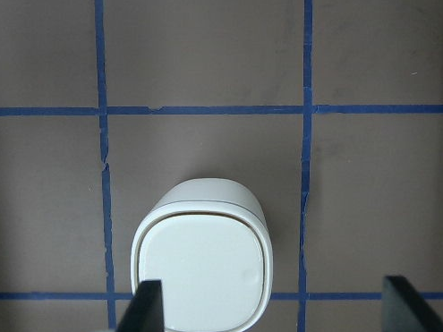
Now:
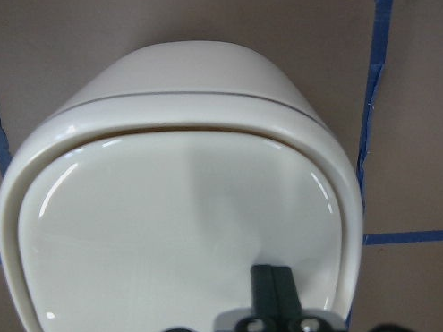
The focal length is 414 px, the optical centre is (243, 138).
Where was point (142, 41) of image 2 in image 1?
[186, 177]
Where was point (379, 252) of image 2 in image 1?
[318, 305]
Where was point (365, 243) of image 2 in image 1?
[309, 298]
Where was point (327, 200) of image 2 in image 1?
[255, 245]
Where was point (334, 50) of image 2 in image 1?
[282, 184]
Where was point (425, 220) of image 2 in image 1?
[344, 285]
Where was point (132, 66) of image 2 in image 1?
[184, 191]
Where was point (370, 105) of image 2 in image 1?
[303, 213]
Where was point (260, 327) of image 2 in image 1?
on the gripper
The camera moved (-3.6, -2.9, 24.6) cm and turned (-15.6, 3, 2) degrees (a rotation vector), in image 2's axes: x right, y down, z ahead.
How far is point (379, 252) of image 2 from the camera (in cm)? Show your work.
Same point in image 1: (318, 305)
Lens distortion: small
Without the rotation = (318, 305) rotated by (15.6, -3, -2) degrees = (295, 181)
Parallax in x = 295 − 379 = -84 px
Pixels from centre = 295 − 243 = 52 px
Depth = (focal length × move right − pixels from centre × move ahead) / parallax = (414 × (-3.6) − 52 × 24.6) / (-84) = (-1490.4 − 1279.2) / (-84) = -2769.6 / (-84) = 33.0 cm
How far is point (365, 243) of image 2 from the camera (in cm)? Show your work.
Same point in image 1: (309, 298)
Lens distortion: small
Without the rotation = (309, 298) rotated by (15.6, -3, -2) degrees = (287, 176)
Parallax in x = 287 − 365 = -78 px
Pixels from centre = 287 − 243 = 44 px
Depth = (focal length × move right − pixels from centre × move ahead) / parallax = (414 × (-3.6) − 44 × 24.6) / (-78) = (-1490.4 − 1082.4) / (-78) = -2572.8 / (-78) = 33.0 cm
